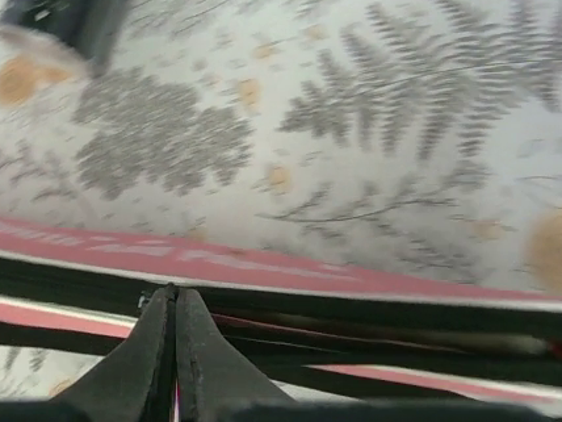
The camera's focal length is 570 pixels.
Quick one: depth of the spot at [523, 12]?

Approximately 32.9 cm.

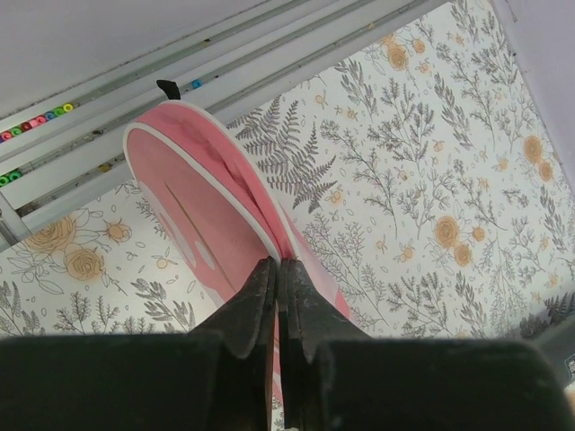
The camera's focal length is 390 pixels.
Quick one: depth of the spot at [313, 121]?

Approximately 41.8 cm.

